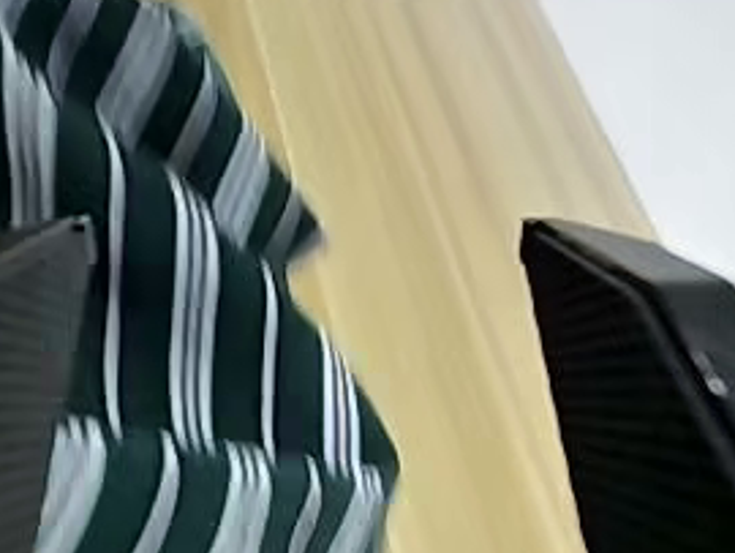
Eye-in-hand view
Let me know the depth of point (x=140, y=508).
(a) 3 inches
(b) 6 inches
(b) 6 inches
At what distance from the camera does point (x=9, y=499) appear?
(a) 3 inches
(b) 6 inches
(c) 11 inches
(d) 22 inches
(a) 3 inches
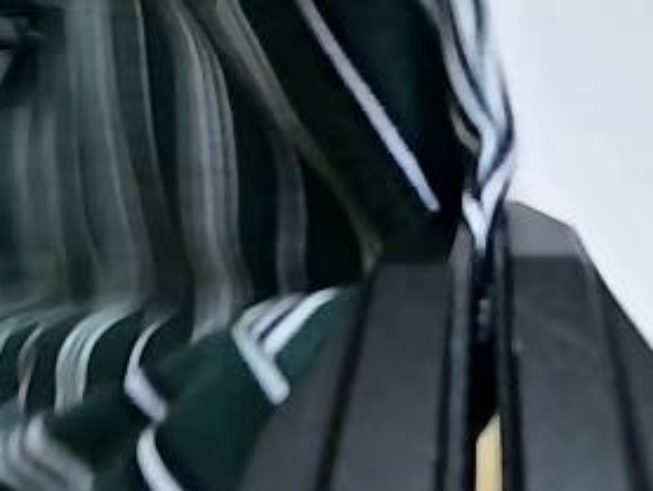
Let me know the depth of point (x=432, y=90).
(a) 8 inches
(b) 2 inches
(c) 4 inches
(c) 4 inches
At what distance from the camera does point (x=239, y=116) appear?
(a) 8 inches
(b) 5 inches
(b) 5 inches
